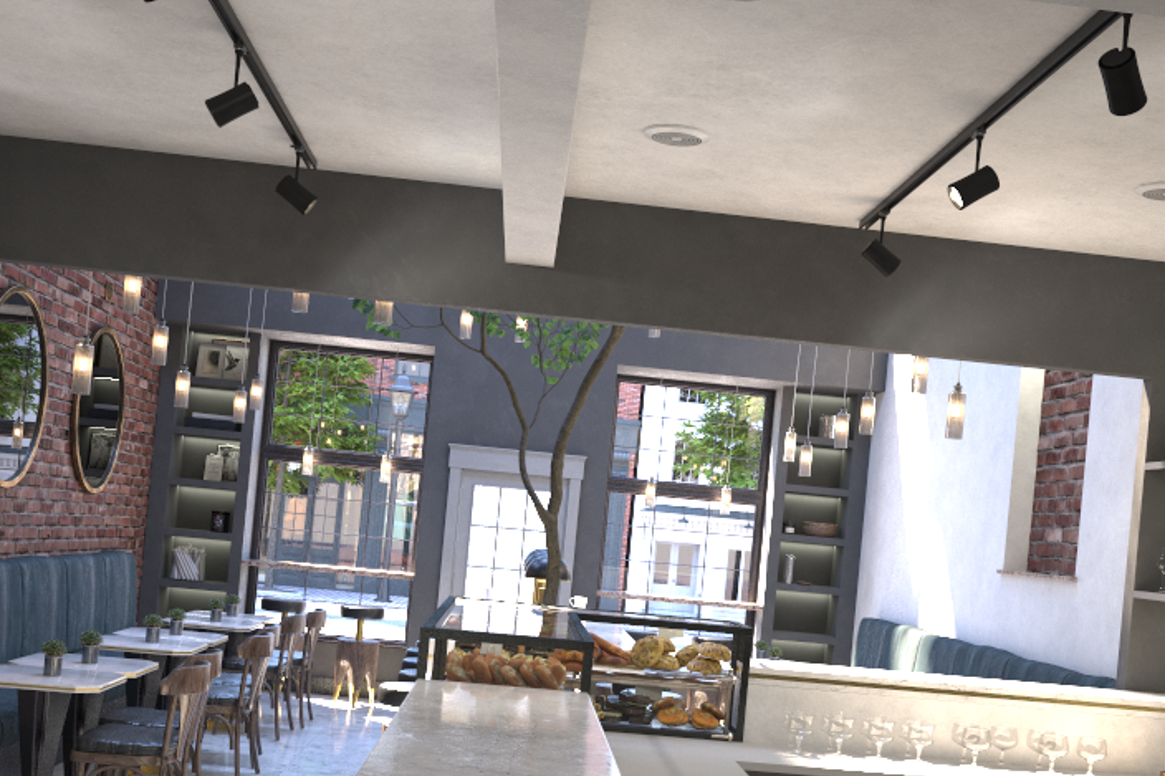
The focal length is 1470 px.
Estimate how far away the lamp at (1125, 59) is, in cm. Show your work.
Opposite edges: (1121, 15), (1140, 109)
True size ≈ 22.5 cm
Size in pixels = √((1140 - 1121)² + (109 - 15)²) = 96 px
Depth = focal length · true size / size in pixels = 1470 · 22.5 / 96 = 344.5 cm
